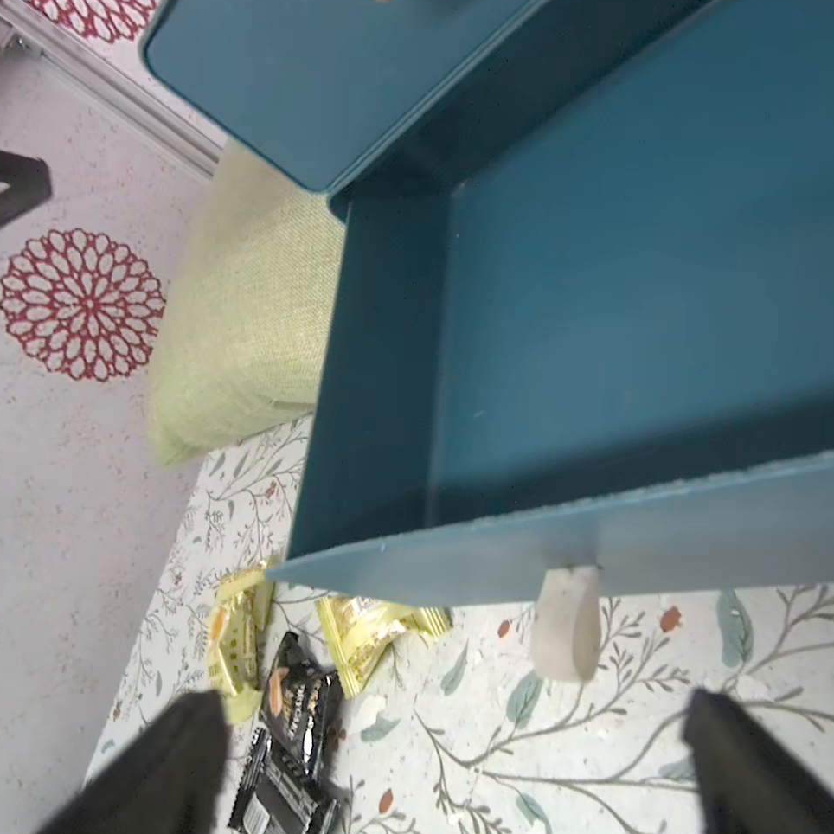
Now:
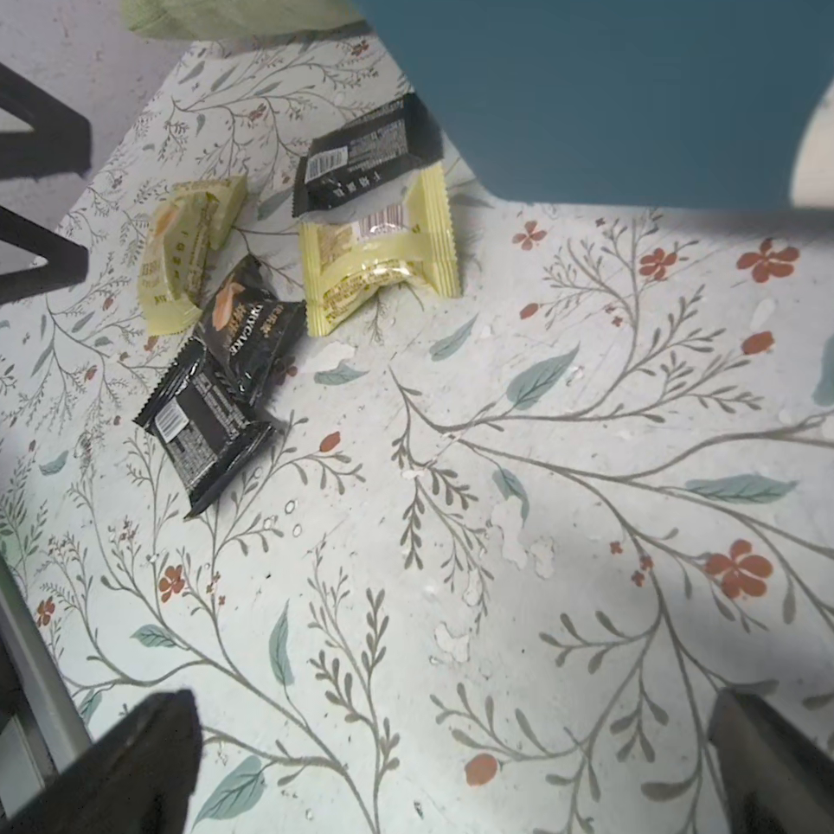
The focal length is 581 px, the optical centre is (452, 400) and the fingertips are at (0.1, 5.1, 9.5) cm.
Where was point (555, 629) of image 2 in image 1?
out of view
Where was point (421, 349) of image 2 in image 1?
[434, 686]
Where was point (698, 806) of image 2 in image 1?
out of view
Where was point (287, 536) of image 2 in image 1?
out of view
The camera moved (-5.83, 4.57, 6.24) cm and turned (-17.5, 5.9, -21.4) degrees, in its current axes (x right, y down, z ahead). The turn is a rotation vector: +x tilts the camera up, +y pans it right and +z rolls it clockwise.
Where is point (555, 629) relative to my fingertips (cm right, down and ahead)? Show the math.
Same point in image 1: out of view, so can't triangulate
Depth: about 17.8 cm
Right of the camera: about 3.2 cm
Down from the camera: about 6.6 cm
Offset = (right, down, depth) - fingertips = (3.2, 6.6, 17.8) - (0.1, 5.1, 9.5) = (3.1, 1.5, 8.3) cm
Between the fingers? no
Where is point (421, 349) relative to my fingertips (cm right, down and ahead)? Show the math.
Same point in image 1: (434, 686)
Lens distortion: small, but non-square pixels can throw off triangulation
Depth: about 25.3 cm
Right of the camera = (x - centre x) * depth / focal length = (421 - 452) * 25.3 / 581 = -1.3 cm
Down from the camera = (y - centre y) * depth / focal length = (349 - 400) * 25.3 / 581 = -2.2 cm
Offset = (right, down, depth) - fingertips = (-1.3, -2.2, 25.3) - (0.1, 5.1, 9.5) = (-1.4, -7.3, 15.8) cm
Between the fingers? no
